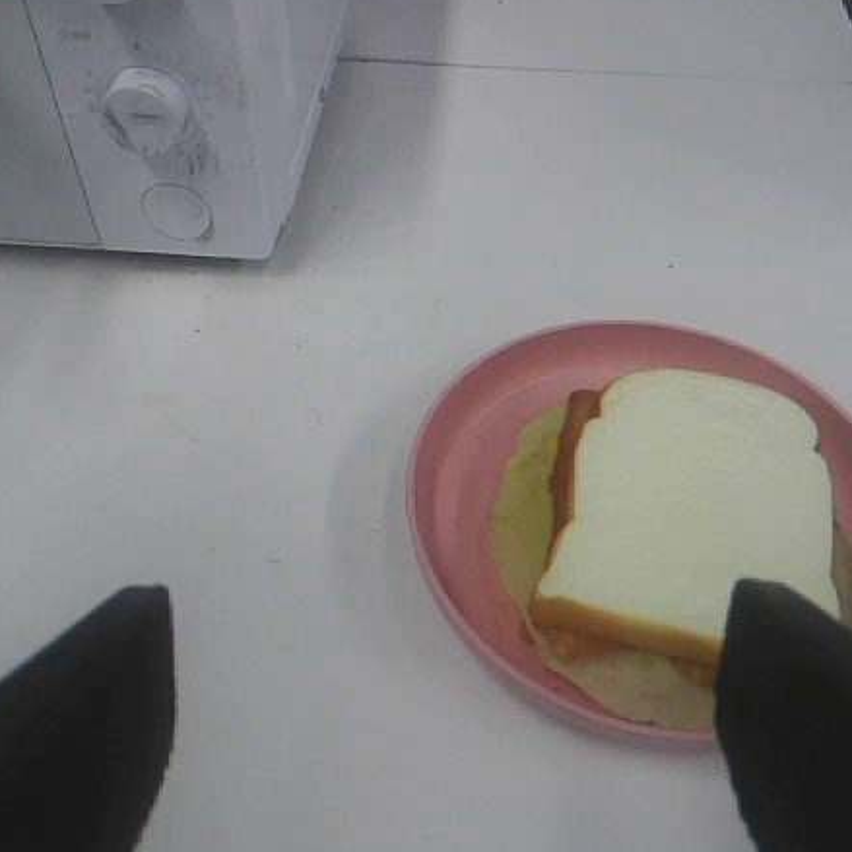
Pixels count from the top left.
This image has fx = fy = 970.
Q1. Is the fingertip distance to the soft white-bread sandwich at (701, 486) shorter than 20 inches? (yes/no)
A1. yes

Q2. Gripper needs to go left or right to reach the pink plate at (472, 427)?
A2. From what I can see, right.

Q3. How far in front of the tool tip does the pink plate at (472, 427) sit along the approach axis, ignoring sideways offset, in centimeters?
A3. The pink plate at (472, 427): 32.0 centimeters.

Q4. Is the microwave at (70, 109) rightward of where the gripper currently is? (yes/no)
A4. no

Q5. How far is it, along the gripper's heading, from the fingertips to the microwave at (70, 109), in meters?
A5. Something like 0.386 meters.

